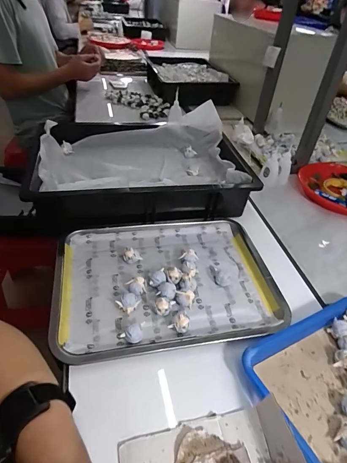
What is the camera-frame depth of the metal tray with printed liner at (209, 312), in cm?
50.5
